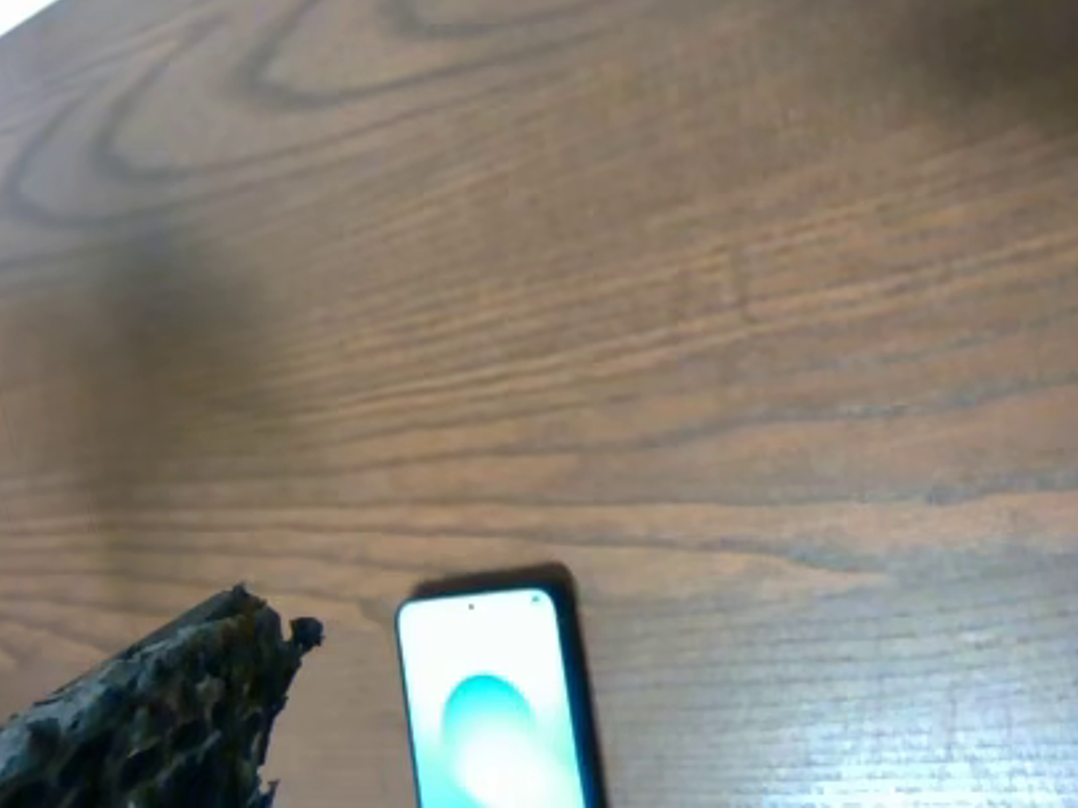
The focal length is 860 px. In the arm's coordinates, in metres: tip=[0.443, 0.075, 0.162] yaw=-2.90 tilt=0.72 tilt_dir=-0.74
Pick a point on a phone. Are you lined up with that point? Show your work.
Phone: pixel (504, 751)
Spot straight below the gripper: (929, 531)
Offset right in the picture ≈ -0.144 m
Offset up in the picture ≈ -0.080 m
Picture right, in the arm's axes = (cos(yaw), sin(yaw)) = (cos(-2.90), sin(-2.90)) = (-0.971, -0.239)
Picture up, in the arm's axes = (-sin(yaw), cos(yaw)) = (0.239, -0.971)
Move = offset right × picture right + offset up × picture up = -0.144 × (-0.971, -0.239) + (-0.080) × (0.239, -0.971) = (0.121, 0.112) m
New position = tip + move = (0.443, 0.075) + (0.121, 0.112) = (0.564, 0.187) m
Distance to move = √(0.121² + 0.112²) = 0.165 m
Lined up (within 0.02 m)? 0.165 ≥ 0.02, so no
